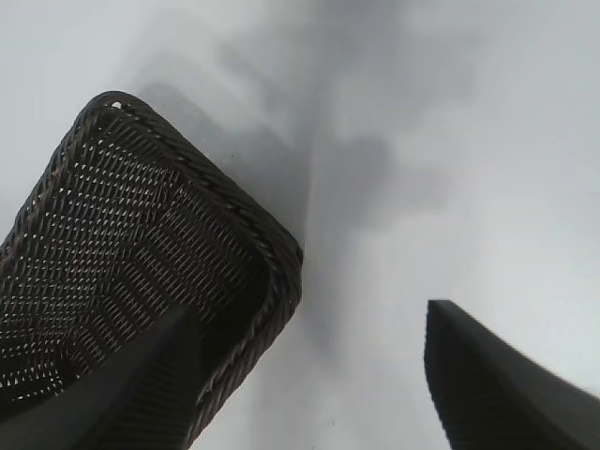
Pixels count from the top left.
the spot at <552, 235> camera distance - 302 mm
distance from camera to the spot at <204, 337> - 373 mm
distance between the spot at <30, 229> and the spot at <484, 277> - 316 mm
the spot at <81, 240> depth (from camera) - 378 mm
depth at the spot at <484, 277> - 314 mm
